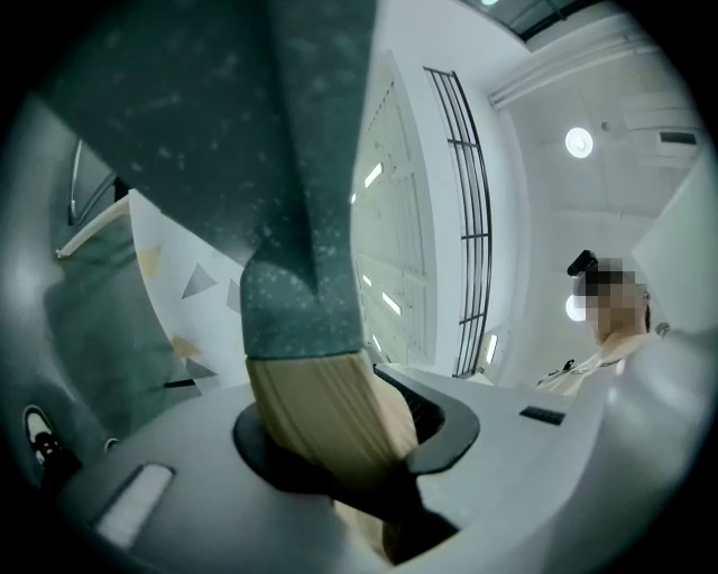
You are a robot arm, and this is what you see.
The depth of pixel 468,327 minus the depth of the handle located at 324,410 comes out to 2.8 m.
